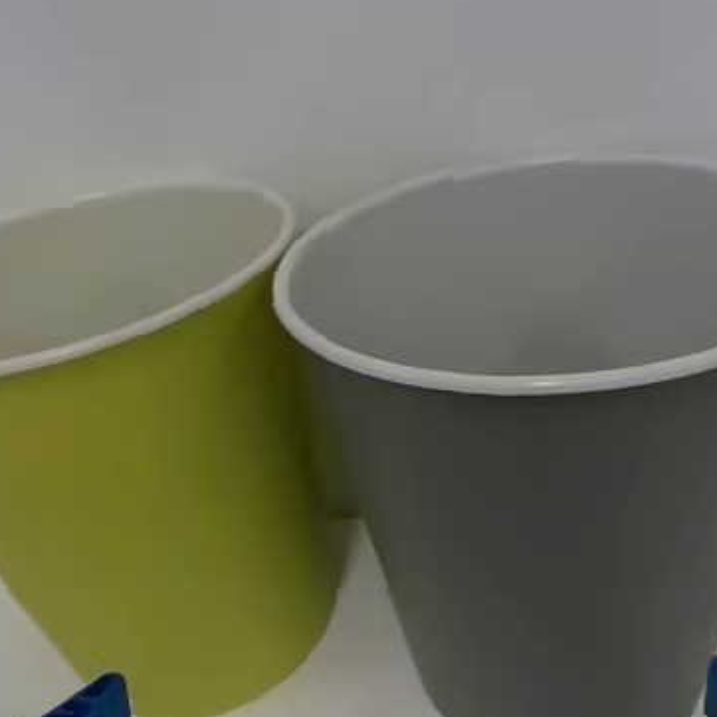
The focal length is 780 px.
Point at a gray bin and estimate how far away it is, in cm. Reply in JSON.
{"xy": [561, 450], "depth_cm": 23.6}
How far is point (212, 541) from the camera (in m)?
0.354
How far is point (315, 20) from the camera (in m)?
0.362
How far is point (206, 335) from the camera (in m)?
0.296
